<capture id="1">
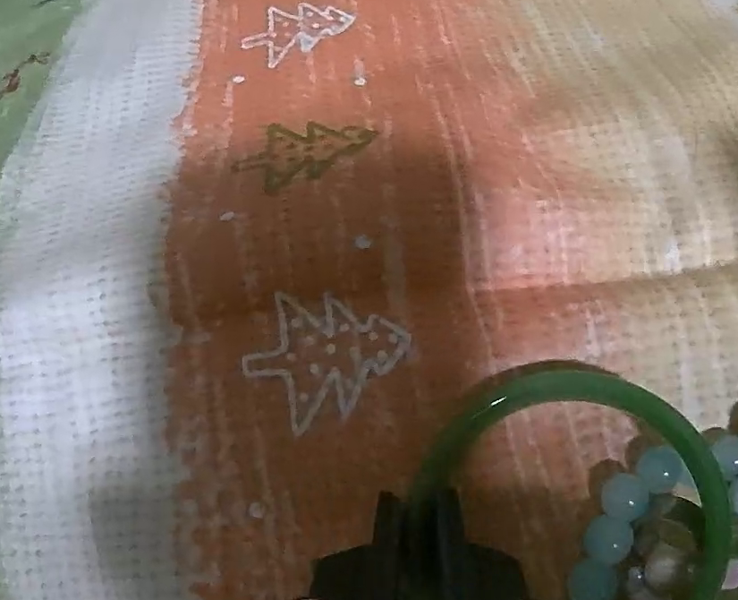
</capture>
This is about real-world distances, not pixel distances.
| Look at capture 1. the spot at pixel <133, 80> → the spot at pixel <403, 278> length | 13.7cm |
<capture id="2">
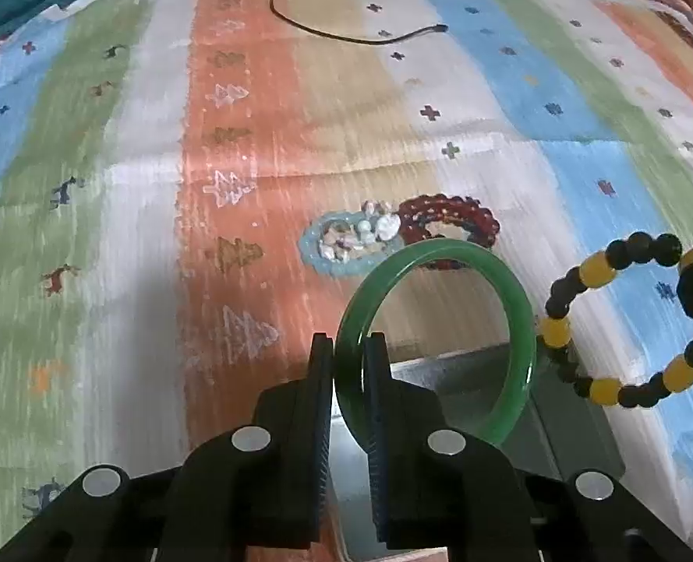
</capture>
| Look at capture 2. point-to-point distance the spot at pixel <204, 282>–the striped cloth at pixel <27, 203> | 18.9cm |
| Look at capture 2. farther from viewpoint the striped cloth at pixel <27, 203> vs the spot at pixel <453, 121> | The spot at pixel <453, 121> |
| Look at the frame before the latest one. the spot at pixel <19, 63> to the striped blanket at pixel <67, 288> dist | 16.1cm |
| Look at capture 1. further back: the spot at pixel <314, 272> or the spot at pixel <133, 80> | The spot at pixel <133, 80> |
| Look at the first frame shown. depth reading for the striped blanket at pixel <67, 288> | 14.6cm |
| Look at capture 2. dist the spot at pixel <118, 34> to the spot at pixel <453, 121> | 41.9cm |
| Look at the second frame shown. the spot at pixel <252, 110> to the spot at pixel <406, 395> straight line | 38.2cm |
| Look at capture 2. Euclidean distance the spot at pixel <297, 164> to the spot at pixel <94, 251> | 17.7cm |
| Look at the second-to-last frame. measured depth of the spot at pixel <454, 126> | 15.7cm |
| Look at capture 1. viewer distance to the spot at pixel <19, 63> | 21.6cm |
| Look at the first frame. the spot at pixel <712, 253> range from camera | 13.2cm |
